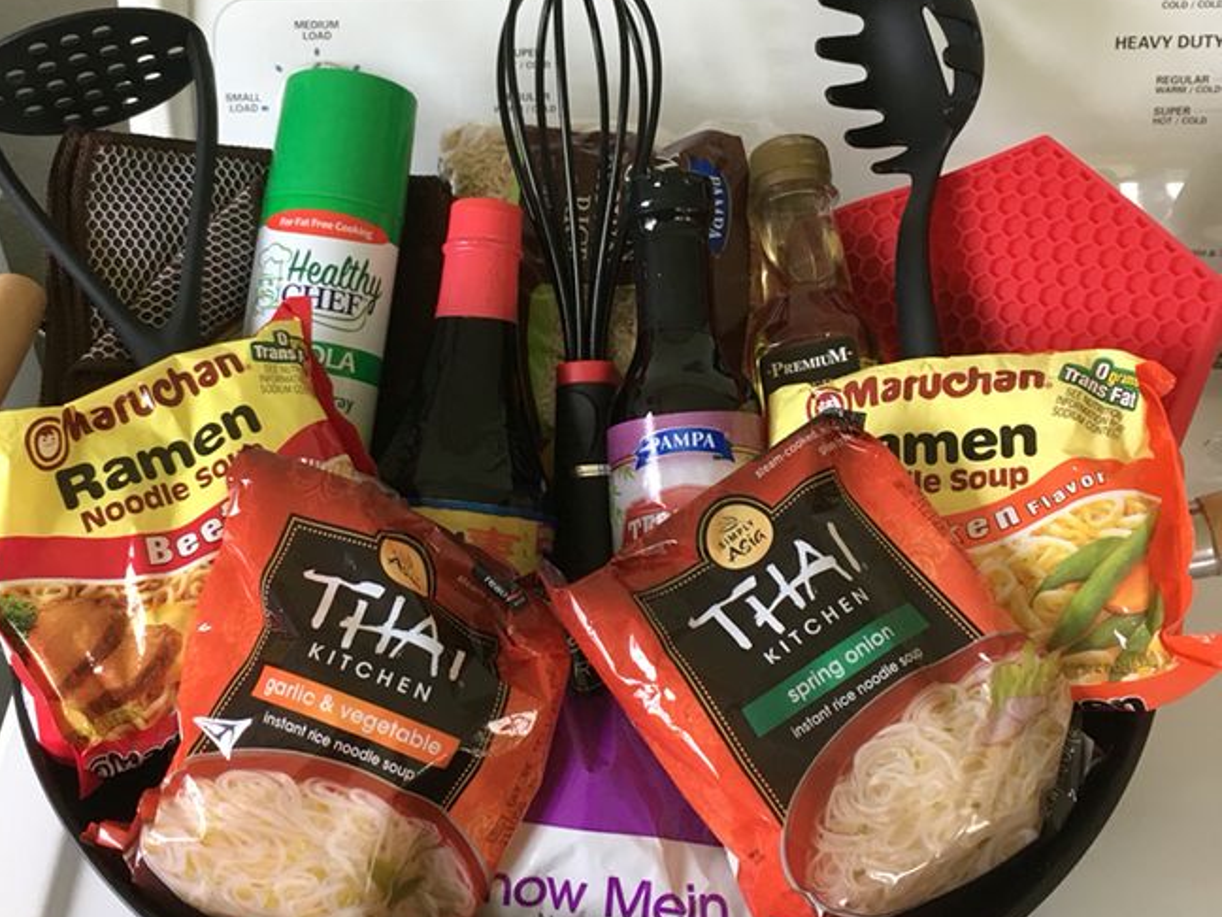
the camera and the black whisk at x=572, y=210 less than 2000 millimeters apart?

yes

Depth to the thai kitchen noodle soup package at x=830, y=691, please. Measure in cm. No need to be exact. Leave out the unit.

61

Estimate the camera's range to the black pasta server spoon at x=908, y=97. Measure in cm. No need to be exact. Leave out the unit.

76

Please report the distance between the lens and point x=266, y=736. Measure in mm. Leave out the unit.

607

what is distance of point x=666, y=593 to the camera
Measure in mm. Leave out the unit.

635

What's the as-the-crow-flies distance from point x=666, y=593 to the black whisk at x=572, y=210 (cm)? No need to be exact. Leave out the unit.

18

